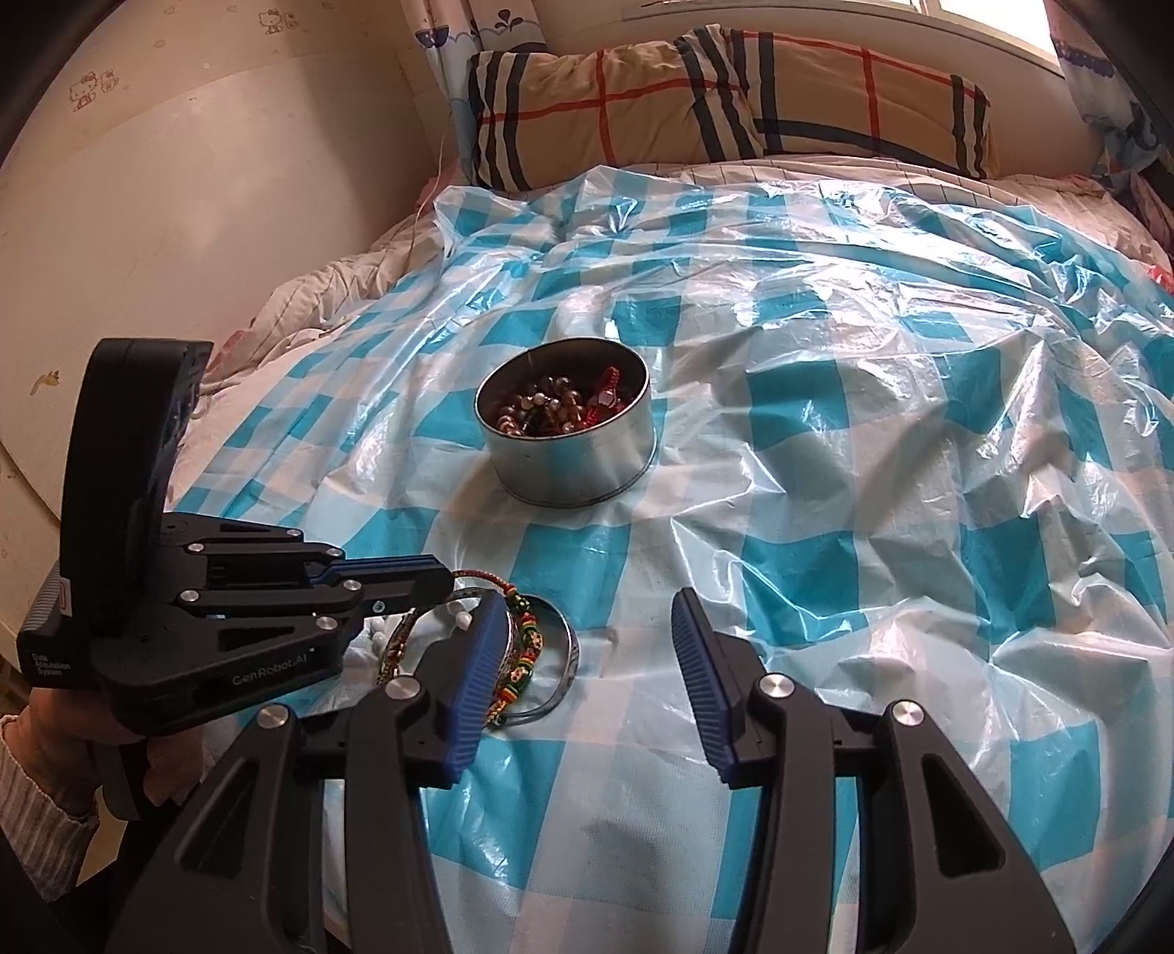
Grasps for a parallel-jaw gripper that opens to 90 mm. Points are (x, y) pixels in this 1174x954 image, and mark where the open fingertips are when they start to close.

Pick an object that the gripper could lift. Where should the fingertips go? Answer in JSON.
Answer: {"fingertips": [[576, 409], [666, 377]]}

